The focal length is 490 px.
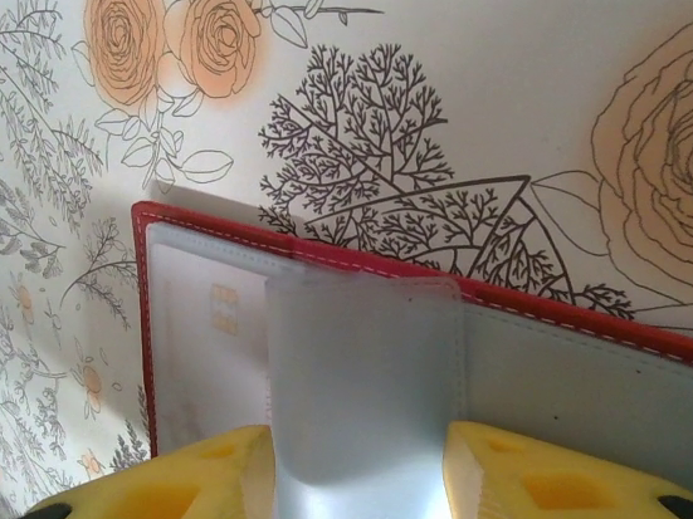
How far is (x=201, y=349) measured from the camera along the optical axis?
0.423 ft

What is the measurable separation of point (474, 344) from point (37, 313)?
0.663 feet

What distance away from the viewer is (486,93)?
81mm

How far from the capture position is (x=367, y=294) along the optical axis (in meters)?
0.087

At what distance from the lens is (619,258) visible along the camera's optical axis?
2.90 inches

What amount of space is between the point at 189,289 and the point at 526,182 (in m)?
0.087

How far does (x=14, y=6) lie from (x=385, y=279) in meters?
0.173

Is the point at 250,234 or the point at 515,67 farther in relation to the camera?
the point at 250,234

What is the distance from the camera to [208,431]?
0.446 ft

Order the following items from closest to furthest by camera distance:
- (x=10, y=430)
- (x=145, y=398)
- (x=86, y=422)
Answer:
(x=145, y=398)
(x=86, y=422)
(x=10, y=430)

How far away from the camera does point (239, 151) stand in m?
0.119

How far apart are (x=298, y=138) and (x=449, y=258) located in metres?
0.042

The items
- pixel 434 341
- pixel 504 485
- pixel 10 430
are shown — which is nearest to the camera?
pixel 504 485

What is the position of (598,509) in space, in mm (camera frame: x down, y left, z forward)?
(32, -32, 62)

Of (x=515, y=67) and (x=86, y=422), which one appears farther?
(x=86, y=422)

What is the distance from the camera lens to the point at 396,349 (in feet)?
0.286

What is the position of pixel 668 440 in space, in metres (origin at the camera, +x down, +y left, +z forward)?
(0.028, -0.049, 0.074)

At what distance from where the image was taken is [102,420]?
0.643 feet

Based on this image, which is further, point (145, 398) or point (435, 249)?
point (145, 398)

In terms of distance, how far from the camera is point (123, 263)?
0.161 m

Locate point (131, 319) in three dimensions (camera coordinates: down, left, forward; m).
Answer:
(0.020, 0.072, 0.166)

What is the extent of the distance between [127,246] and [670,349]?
0.485 feet
